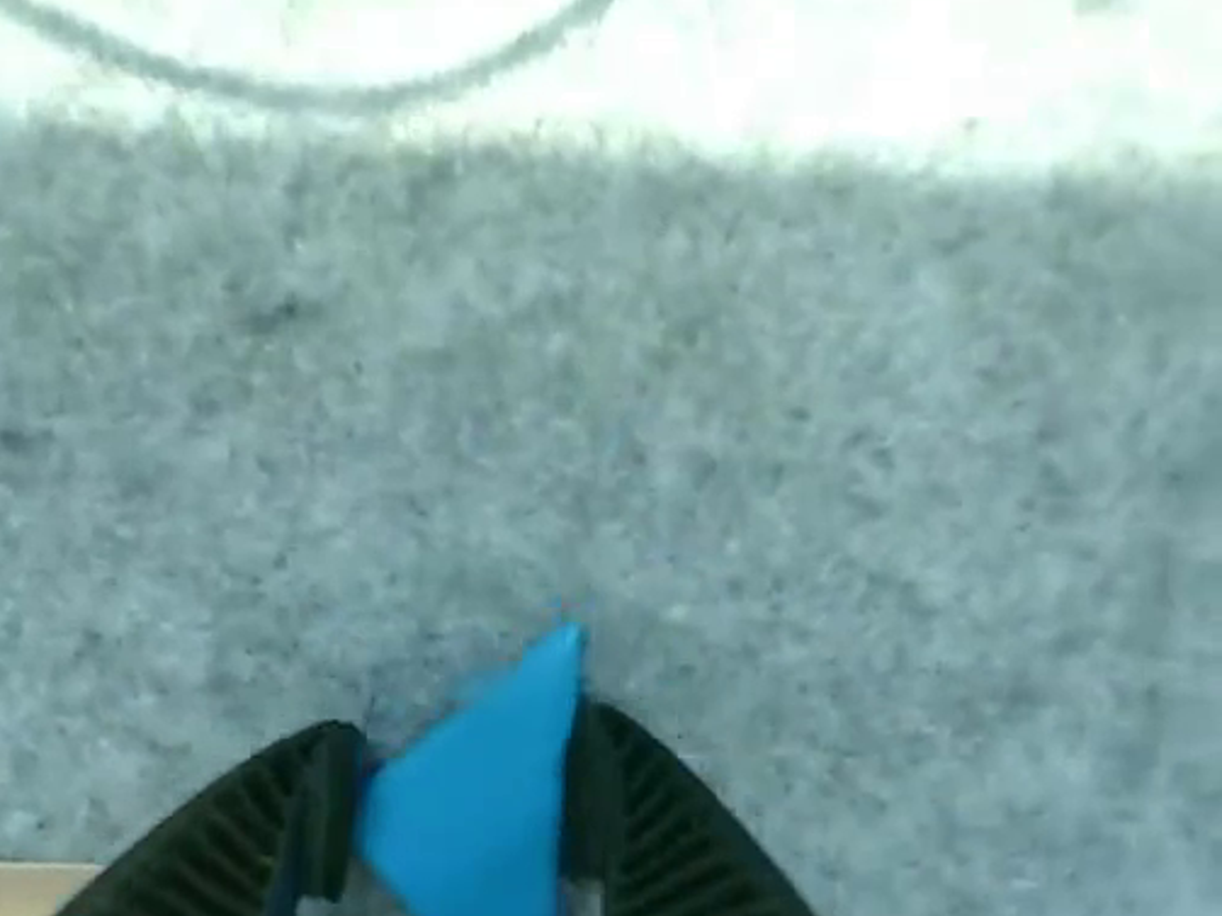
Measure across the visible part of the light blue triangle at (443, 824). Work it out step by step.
True span ≈ 2.0 cm
Edges: (361, 817), (560, 836)
Apparent span = sqrt((560 - 361)^2 + (836 - 817)^2) = 200 px
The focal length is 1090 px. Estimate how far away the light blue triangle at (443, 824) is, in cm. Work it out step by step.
Depth = focal length * true span / apparent span = 1090 * 2.0 / 200 = 10.9 cm
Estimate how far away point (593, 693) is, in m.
0.117
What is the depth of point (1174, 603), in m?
0.112
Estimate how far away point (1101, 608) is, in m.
0.112
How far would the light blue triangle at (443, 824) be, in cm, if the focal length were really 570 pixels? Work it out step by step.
Depth = focal length * true span / apparent span = 570 * 2.0 / 200 = 5.7 cm
